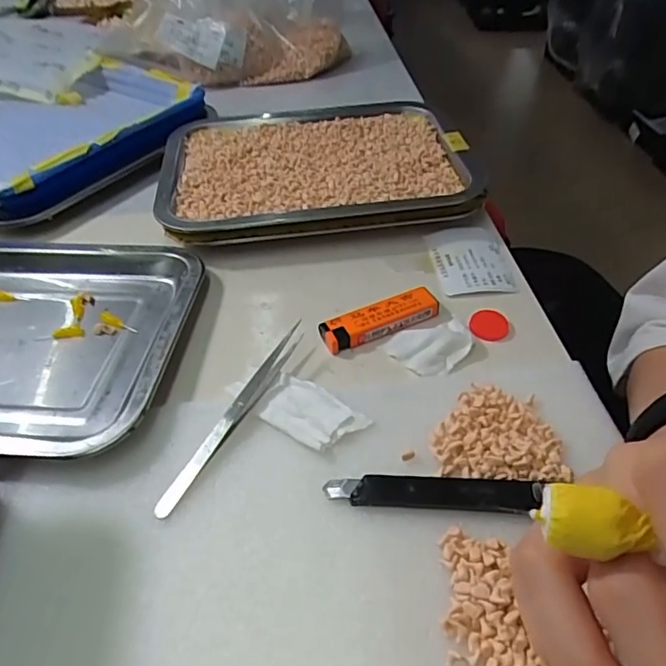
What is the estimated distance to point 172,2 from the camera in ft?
2.039

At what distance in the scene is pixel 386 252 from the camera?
1.341ft

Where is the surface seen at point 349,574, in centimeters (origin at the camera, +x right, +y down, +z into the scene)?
(0.7, 11.0, 23.9)

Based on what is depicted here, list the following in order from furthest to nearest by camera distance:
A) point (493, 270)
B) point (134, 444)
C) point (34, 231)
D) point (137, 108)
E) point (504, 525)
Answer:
point (137, 108)
point (34, 231)
point (493, 270)
point (134, 444)
point (504, 525)

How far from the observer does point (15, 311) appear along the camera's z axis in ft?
1.218

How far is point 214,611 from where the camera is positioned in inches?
8.96

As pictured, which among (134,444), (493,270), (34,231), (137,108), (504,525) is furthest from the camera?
(137,108)

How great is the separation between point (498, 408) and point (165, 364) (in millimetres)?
194

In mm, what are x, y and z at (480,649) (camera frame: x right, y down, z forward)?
(59, 128, 212)

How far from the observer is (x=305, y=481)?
0.270 m

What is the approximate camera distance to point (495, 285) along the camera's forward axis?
375 millimetres

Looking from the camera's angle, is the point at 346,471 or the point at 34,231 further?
the point at 34,231

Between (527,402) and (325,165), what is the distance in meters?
0.265

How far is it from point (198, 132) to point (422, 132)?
0.210 m

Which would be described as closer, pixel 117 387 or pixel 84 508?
pixel 84 508

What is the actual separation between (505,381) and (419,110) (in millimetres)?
317

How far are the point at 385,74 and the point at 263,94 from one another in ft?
0.536

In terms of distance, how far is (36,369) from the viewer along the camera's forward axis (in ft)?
1.081

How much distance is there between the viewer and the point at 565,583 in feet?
0.425

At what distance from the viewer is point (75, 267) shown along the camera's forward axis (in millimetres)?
394

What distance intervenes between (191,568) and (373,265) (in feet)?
0.806

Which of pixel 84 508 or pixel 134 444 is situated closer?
pixel 84 508

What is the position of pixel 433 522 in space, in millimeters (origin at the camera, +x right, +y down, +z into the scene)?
(49, 91, 253)
